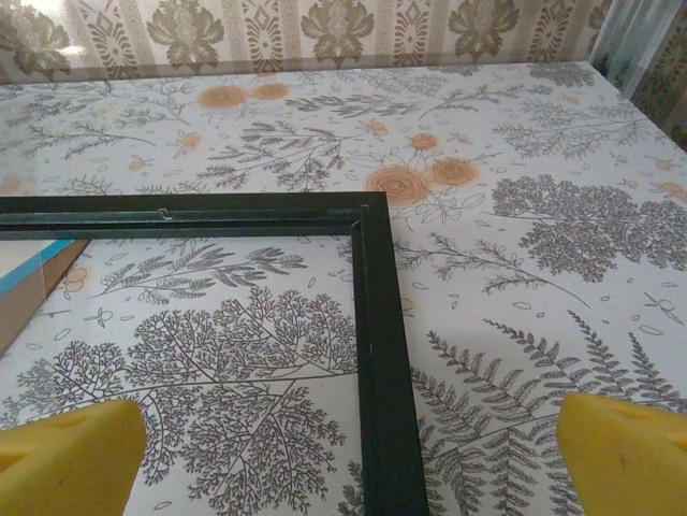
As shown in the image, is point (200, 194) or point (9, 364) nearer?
point (9, 364)

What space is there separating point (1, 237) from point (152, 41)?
245 mm

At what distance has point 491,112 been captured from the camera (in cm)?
33.4

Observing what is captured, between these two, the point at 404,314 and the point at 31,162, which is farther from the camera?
the point at 31,162

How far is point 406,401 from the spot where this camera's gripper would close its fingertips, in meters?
0.07

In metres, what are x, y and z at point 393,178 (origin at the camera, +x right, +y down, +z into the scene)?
(0.031, -0.052, 0.276)

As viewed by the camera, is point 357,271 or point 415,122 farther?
point 415,122

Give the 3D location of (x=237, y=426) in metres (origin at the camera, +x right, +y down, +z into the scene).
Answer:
(-0.044, 0.068, 0.170)

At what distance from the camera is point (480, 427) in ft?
0.56

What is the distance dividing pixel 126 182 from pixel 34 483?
249mm

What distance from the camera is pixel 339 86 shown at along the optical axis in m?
0.36

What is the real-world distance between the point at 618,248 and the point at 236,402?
0.22 meters

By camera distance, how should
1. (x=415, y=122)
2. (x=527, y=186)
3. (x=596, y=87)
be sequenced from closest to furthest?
(x=527, y=186)
(x=415, y=122)
(x=596, y=87)

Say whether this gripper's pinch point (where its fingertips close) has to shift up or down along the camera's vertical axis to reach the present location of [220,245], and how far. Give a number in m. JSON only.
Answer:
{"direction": "up", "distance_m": 0.042}

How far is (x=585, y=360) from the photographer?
18.9 cm

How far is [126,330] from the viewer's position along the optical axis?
0.20m

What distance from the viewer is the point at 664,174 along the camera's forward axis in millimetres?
280

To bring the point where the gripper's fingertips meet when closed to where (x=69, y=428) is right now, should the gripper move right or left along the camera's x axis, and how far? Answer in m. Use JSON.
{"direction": "left", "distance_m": 0.052}

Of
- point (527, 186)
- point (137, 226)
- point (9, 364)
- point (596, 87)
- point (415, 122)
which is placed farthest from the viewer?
point (596, 87)

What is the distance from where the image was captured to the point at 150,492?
0.503 ft

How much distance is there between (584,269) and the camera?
22.5 centimetres

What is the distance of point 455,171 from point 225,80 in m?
0.22

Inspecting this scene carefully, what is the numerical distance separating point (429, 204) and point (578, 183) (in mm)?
103

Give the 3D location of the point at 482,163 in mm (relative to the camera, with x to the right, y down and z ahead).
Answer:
(93, -64, 287)

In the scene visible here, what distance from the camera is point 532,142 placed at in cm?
30.6

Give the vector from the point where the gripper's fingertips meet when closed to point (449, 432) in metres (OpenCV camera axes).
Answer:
(0.040, 0.035, 0.075)

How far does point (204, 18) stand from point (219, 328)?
31.7 centimetres
